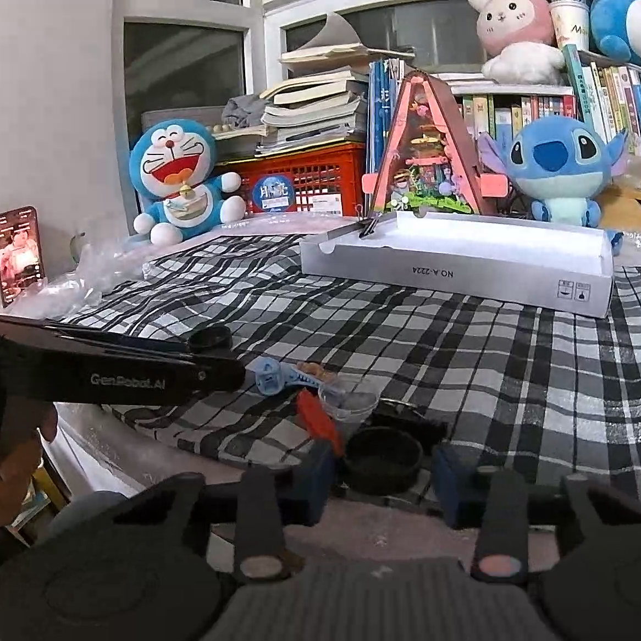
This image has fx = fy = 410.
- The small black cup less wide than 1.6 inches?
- Yes
